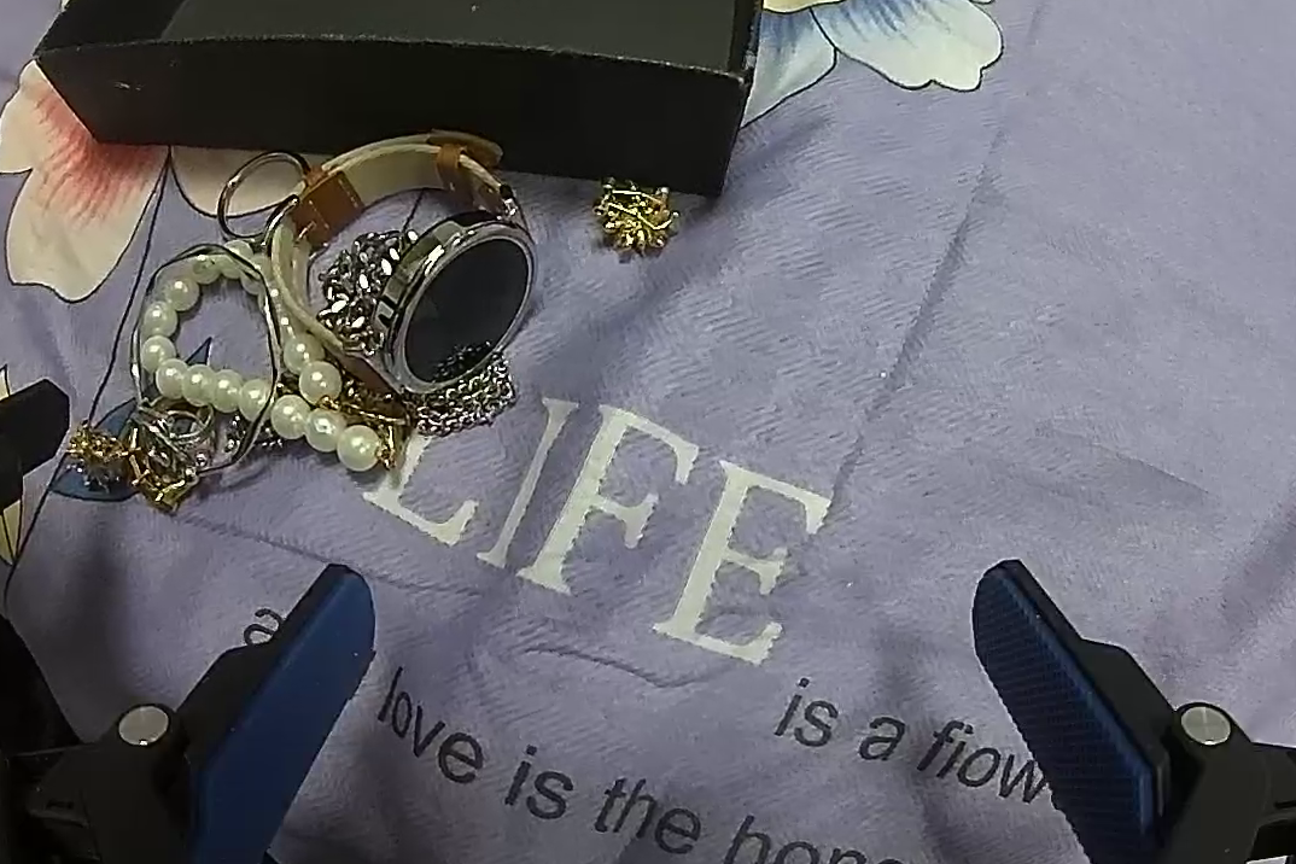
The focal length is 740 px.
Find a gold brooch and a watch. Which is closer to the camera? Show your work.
Gold brooch: pixel (640, 219), depth ~ 17.0 cm
Watch: pixel (451, 290), depth ~ 14.1 cm
Comparison: 14.1 < 17.0
Closer to the camera: watch
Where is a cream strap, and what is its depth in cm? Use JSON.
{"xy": [365, 175], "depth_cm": 16.7}
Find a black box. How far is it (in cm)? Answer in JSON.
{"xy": [565, 1], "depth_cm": 20.3}
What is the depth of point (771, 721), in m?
0.14
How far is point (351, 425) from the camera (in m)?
0.15
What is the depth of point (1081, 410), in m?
0.16
